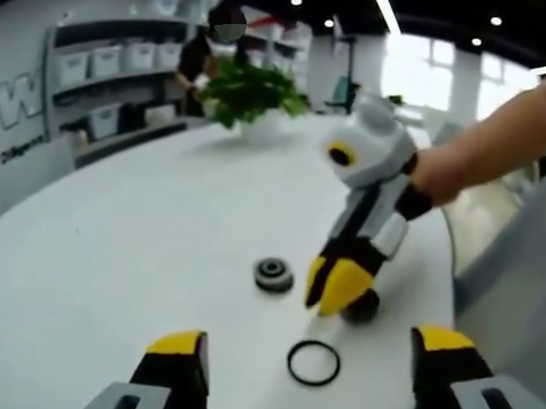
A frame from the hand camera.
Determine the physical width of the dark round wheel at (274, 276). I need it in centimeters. 3.8 centimeters
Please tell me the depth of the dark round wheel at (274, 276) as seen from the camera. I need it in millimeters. 245 millimeters
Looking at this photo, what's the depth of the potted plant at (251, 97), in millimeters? 682 millimeters
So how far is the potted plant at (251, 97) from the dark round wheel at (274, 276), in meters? 0.633 meters
